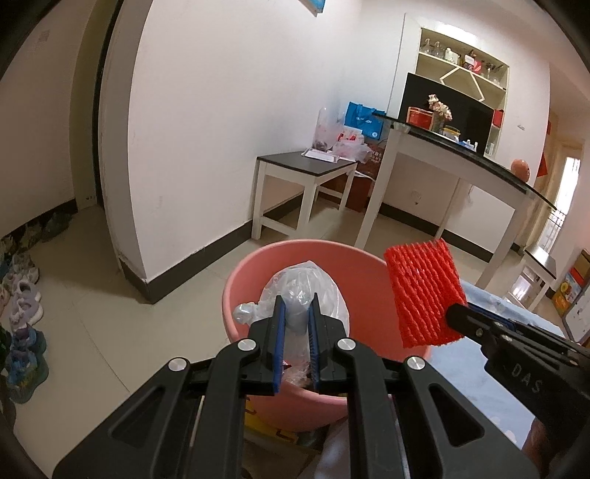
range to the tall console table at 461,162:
61.6 centimeters
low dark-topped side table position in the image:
306,166
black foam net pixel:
not in the image
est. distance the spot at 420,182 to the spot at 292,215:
116.5 centimeters
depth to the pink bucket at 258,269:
27.7 centimeters
